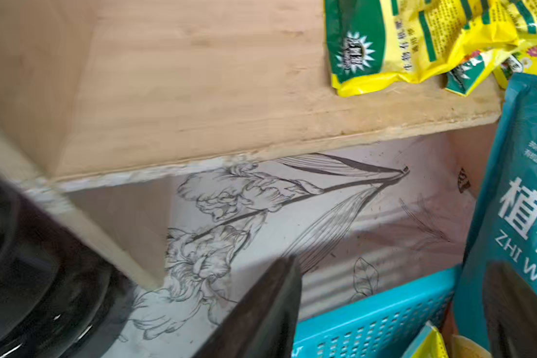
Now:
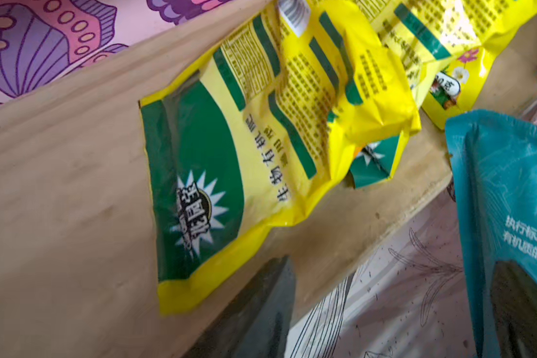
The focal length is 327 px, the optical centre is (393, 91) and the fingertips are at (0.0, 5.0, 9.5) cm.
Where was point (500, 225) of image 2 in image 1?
[525, 145]
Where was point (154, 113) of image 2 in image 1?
out of view
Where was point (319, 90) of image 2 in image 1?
[454, 18]
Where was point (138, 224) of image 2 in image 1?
[314, 46]
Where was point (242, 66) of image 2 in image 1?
out of view
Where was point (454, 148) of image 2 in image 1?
[509, 97]
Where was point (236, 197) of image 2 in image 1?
[379, 56]
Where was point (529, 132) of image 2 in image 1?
out of view
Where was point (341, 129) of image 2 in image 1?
[465, 38]
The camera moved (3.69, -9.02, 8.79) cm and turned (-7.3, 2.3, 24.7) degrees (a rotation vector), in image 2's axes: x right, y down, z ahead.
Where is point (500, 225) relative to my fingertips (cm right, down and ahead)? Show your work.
In image 1: (525, 145)
Lens distortion: small
Corrected for the turn = (525, 145) rotated by (7.3, -2.3, -24.7) degrees = (512, 48)
Disparity in y = 48 − 225 = -177 px
Pixels from centre = 48 − 91 = -43 px
Depth = (focal length × move down − pixels from centre × move ahead) / disparity = (327 × (-9.02) − (-43) × 8.79) / (-177) = (-2949.54 − (-377.97)) / (-177) = -2571.57 / (-177) = 14.5 cm
Right of the camera ≈ 4.8 cm
Down from the camera ≈ 5.6 cm
Offset = (right, down, depth) − fingertips = (4.8, 5.6, 14.5) − (0.0, 5.0, 9.5) = (4.8, 0.6, 5.0) cm
Between the fingers? no
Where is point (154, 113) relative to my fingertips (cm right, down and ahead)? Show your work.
In image 1: out of view, so can't triangulate
Depth ≈ 18.8 cm
Right of the camera = (x − centre x) × depth / focal length = (154 − 393) × 18.8 / 327 = -13.7 cm
Down from the camera = (y − centre y) × depth / focal length = (113 − 91) × 18.8 / 327 = 1.3 cm
Offset = (right, down, depth) − fingertips = (-13.7, 1.3, 18.8) − (0.0, 5.0, 9.5) = (-13.7, -3.7, 9.3) cm
Between the fingers? no
